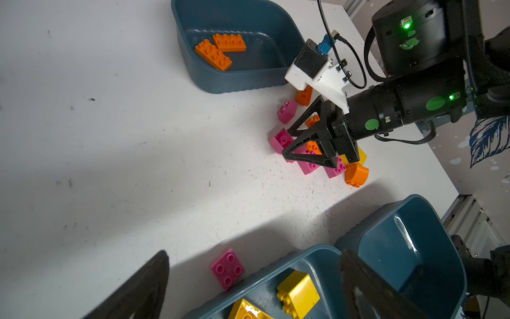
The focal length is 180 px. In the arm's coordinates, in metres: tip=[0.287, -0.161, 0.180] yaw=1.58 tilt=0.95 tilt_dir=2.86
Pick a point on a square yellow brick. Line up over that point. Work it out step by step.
Square yellow brick: pixel (298, 294)
Where the gripper would land: (205, 250)
Error right in the image ≈ 0.116 m
Error up in the image ≈ -0.048 m
Image right, in the arm's axes = (cos(yaw), sin(yaw)) = (cos(1.58), sin(1.58)) = (-0.009, 1.000)
Image up, in the arm's axes = (-sin(yaw), cos(yaw)) = (-1.000, -0.009)
Move = error right · image right + error up · image up = 0.116 · (-0.009, 1.000) + (-0.048) · (-1.000, -0.009) = (0.047, 0.116) m
New position = tip + move = (0.287, -0.161) + (0.047, 0.116) = (0.334, -0.045) m
Length of the move = √(0.047² + 0.116²) = 0.125 m
Lined up to begin with (within 0.02 m)? 0.125 ≥ 0.02, so no
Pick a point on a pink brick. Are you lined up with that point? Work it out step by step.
Pink brick: pixel (289, 108)
Where the gripper would land: (205, 250)
Error right in the image ≈ 0.126 m
Error up in the image ≈ 0.223 m
Image right, in the arm's axes = (cos(yaw), sin(yaw)) = (cos(1.58), sin(1.58)) = (-0.009, 1.000)
Image up, in the arm's axes = (-sin(yaw), cos(yaw)) = (-1.000, -0.009)
Move = error right · image right + error up · image up = 0.126 · (-0.009, 1.000) + 0.223 · (-1.000, -0.009) = (-0.224, 0.124) m
New position = tip + move = (0.287, -0.161) + (-0.224, 0.124) = (0.063, -0.037) m
Length of the move = √((-0.224)² + 0.124²) = 0.256 m
Lined up (within 0.02 m)? 0.256 ≥ 0.02, so no
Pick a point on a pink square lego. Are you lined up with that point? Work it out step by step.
Pink square lego: pixel (227, 268)
Where the gripper would land: (205, 250)
Error right in the image ≈ 0.025 m
Error up in the image ≈ -0.019 m
Image right, in the arm's axes = (cos(yaw), sin(yaw)) = (cos(1.58), sin(1.58)) = (-0.009, 1.000)
Image up, in the arm's axes = (-sin(yaw), cos(yaw)) = (-1.000, -0.009)
Move = error right · image right + error up · image up = 0.025 · (-0.009, 1.000) + (-0.019) · (-1.000, -0.009) = (0.019, 0.025) m
New position = tip + move = (0.287, -0.161) + (0.019, 0.025) = (0.306, -0.136) m
Length of the move = √(0.019² + 0.025²) = 0.031 m
Lined up (within 0.02 m)? 0.031 ≥ 0.02, so no
